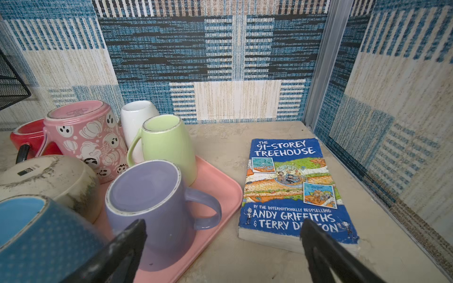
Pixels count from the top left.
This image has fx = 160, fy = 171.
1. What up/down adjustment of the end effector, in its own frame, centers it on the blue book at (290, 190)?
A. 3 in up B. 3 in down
B
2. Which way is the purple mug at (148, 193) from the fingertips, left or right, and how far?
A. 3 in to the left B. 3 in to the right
A
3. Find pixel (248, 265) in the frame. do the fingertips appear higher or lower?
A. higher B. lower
A
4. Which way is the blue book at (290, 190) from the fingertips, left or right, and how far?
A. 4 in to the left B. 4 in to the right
B
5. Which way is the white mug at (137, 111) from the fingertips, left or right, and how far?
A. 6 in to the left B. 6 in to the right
A
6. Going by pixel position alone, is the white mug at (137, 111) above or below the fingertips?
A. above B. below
A
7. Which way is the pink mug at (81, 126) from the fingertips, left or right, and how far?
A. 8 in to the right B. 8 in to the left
B
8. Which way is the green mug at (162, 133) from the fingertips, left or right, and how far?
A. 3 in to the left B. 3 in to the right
A
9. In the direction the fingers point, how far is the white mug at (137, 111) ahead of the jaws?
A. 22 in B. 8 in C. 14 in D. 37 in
B
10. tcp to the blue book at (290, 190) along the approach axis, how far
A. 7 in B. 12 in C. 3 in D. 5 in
D
